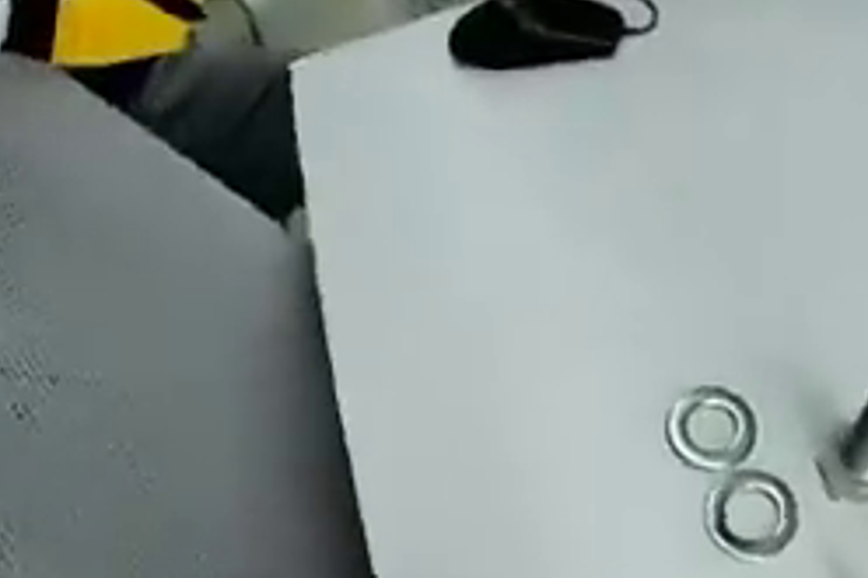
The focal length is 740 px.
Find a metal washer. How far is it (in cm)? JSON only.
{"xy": [708, 401], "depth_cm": 29.8}
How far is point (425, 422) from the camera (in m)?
0.32
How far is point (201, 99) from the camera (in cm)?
82.4
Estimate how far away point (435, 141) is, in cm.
42.4
